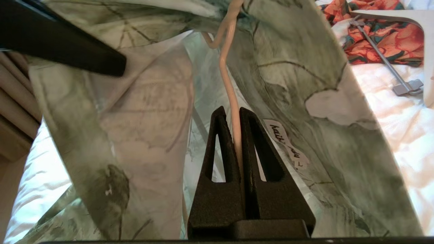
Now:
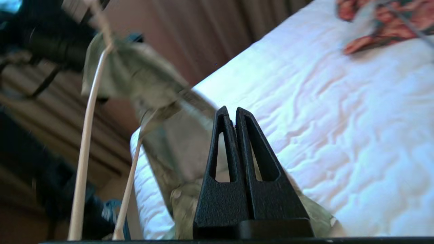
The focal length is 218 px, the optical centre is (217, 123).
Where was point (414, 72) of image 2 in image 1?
[374, 94]
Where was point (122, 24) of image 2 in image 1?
out of view
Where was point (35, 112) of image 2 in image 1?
out of view
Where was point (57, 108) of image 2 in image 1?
out of view
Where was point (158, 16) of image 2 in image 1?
out of view
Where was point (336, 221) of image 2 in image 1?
out of view
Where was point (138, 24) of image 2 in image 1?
out of view
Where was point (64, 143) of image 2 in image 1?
out of view
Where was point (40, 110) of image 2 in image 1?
out of view
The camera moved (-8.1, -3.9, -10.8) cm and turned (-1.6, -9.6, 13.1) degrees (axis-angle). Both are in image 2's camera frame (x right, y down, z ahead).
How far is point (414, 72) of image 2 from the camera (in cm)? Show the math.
Match in image 1: (374, 94)
Lens distortion: small
Corrected for the turn = (374, 94) rotated by (1.6, 9.6, -13.1) degrees = (425, 38)
Parallax in y = 38 - 72 = -34 px
Pixels from centre = 38 - 123 = -85 px
Depth = (focal length × move down - pixels from centre × move ahead) / parallax = (218 × (-3.9) - (-85) × (-10.8)) / (-34) = (-850.2 - 918) / (-34) = -1768.2 / (-34) = 52.0 cm
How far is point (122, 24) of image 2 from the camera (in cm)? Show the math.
Match in image 1: out of view, so can't triangulate
Estimated depth ≈ 128.0 cm
